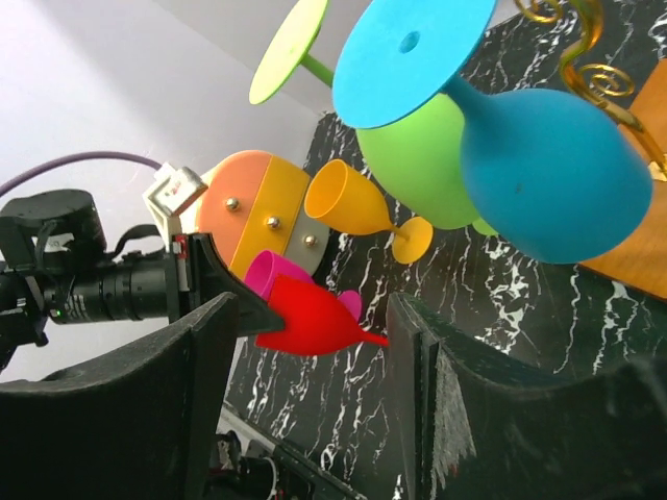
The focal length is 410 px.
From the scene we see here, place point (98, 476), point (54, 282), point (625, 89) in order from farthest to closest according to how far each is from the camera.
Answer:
point (625, 89) > point (54, 282) > point (98, 476)

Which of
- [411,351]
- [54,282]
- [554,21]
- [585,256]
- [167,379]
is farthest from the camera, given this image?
[554,21]

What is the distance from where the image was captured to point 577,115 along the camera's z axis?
185mm

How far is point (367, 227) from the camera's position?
523 mm

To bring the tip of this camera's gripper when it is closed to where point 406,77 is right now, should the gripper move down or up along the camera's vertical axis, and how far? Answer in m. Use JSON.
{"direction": "up", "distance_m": 0.079}

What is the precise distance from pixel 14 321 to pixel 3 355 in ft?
0.124

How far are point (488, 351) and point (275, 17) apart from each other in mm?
873

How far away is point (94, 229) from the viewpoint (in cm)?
33.9

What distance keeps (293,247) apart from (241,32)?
50.2cm

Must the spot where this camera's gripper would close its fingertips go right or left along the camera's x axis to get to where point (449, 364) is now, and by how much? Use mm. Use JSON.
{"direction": "right", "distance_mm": 31}

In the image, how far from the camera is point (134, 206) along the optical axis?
81.1 cm

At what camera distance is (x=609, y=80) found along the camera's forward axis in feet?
1.410

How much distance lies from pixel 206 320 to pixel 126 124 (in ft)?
2.740

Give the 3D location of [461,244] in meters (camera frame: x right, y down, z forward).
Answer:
(0.163, -0.012, 0.525)

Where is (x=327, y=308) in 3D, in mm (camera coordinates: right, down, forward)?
(-7, 57, 426)

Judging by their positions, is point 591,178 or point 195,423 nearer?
point 195,423

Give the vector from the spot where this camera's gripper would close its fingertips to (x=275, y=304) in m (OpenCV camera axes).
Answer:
(-0.049, 0.033, 0.254)

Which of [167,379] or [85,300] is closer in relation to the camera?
[167,379]

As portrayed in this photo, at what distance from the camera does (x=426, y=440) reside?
0.315 feet

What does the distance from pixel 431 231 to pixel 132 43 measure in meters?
0.709

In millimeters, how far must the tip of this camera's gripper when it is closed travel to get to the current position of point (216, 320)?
40

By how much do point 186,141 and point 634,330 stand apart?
0.835 m

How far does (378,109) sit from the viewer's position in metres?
0.146

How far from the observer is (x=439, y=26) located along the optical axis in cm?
14.1

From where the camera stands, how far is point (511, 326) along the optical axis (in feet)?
1.409

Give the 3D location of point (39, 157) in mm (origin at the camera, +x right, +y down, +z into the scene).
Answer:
(-524, -171, 719)
